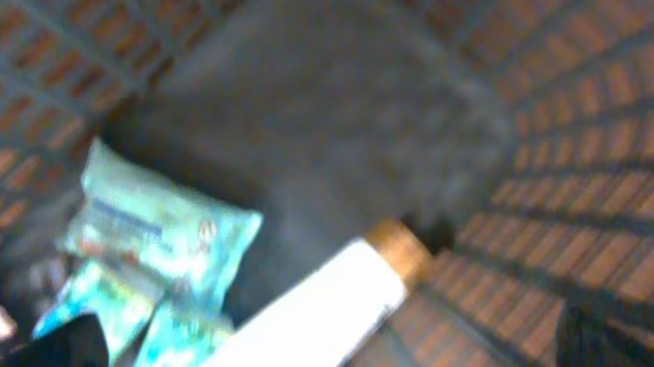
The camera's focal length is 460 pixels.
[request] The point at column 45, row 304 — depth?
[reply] That's 33.5 cm.
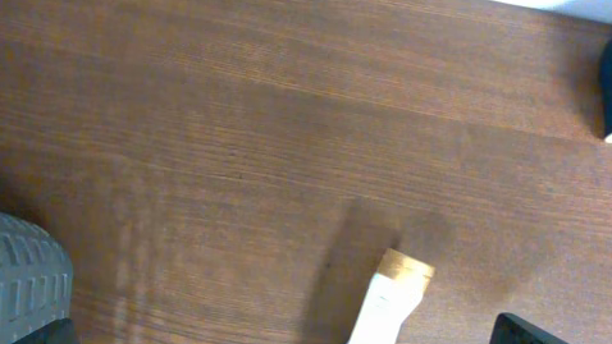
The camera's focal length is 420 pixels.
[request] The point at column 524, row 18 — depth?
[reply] That's 49.8 cm.
